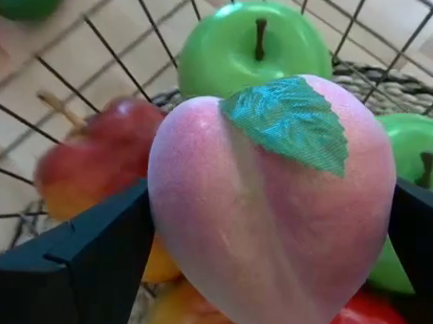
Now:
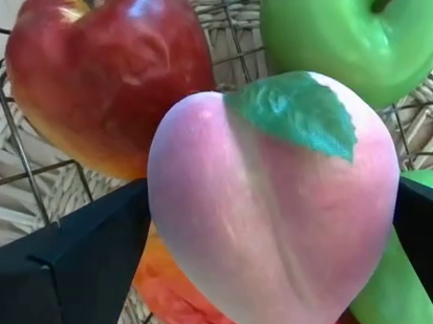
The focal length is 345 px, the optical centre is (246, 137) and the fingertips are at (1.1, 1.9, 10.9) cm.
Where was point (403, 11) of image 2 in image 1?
[280, 49]
